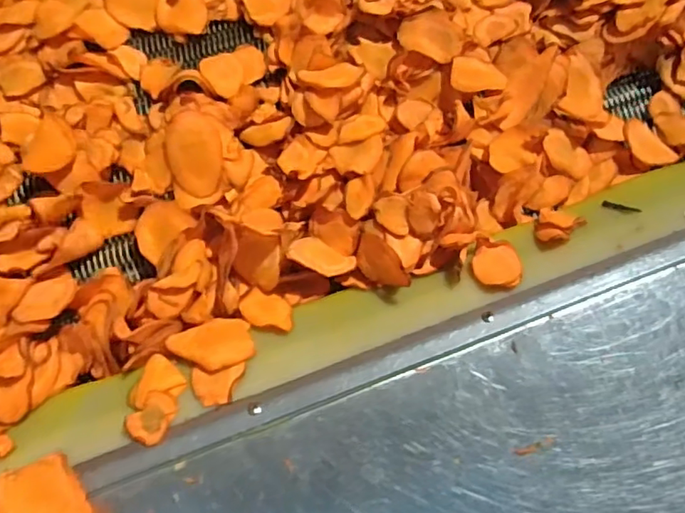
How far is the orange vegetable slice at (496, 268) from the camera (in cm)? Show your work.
Edges: (470, 266), (522, 266)
True size ≈ 3.6 cm
Size in the image = 522 − 470 = 52 px
Focal length ≈ 560 px
Depth = focal length × true size ÷ size in the image = 560 × 3.6 ÷ 52 = 38.8 cm
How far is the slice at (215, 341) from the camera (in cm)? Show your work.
Edges: (169, 351), (249, 325)
True size ≈ 5.7 cm
Size in the image = √((249 − 169)² + (351 − 325)²) = 84 px
Depth = focal length × true size ÷ size in the image = 560 × 5.7 ÷ 84 = 38.0 cm
